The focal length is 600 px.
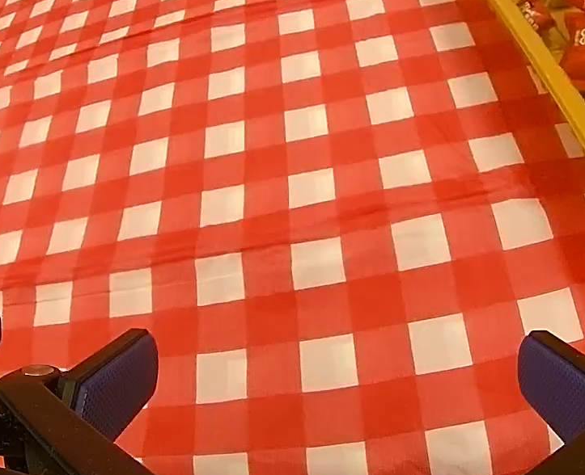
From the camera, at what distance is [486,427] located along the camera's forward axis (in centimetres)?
25.8

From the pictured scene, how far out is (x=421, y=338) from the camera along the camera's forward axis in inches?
11.41

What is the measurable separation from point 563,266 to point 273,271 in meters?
0.153

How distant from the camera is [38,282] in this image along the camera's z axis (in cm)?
36.8

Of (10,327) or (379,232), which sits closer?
(379,232)

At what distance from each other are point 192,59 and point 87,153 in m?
0.111

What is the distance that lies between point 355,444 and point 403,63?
0.257 meters

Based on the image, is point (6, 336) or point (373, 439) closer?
point (373, 439)

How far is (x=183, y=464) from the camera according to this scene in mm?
282

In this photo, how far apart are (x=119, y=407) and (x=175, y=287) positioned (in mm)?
232

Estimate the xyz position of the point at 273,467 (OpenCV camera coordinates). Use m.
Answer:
(-0.010, 0.109, 0.272)

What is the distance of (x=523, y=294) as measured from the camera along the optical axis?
286 mm

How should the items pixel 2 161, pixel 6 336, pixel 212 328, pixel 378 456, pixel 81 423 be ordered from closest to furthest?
pixel 81 423
pixel 378 456
pixel 212 328
pixel 6 336
pixel 2 161

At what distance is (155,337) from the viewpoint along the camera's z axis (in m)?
0.328

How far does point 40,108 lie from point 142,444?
0.313m

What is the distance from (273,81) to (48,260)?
0.199m

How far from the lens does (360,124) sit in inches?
14.92

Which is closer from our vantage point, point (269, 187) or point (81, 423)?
point (81, 423)

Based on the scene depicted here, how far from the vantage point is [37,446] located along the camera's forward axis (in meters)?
0.074

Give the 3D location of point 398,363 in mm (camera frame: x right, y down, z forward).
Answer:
(51, 61, 286)

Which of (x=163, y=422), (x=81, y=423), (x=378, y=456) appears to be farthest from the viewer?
(x=163, y=422)

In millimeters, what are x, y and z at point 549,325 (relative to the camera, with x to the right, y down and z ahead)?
(124, 45, 273)

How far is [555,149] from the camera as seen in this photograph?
32.9 cm
